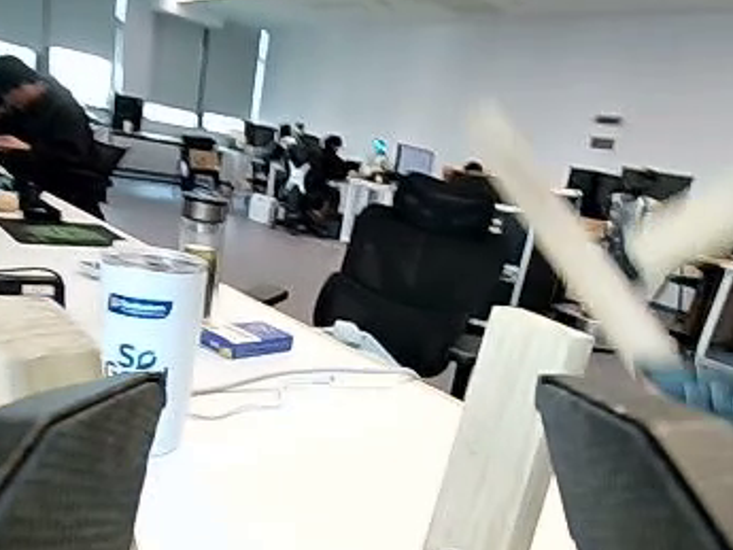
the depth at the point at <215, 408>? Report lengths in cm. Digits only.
64.8
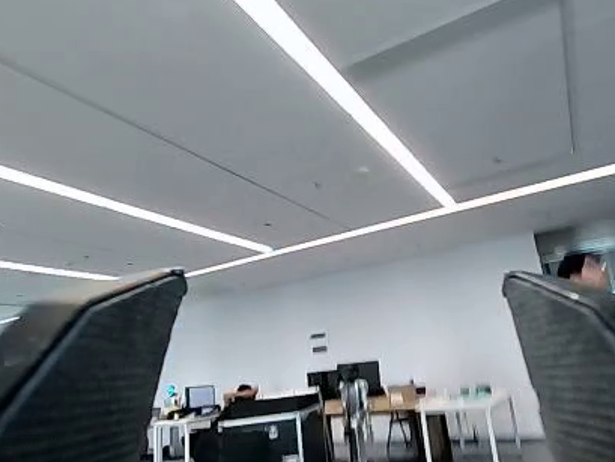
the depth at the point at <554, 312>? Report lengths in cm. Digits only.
7.4
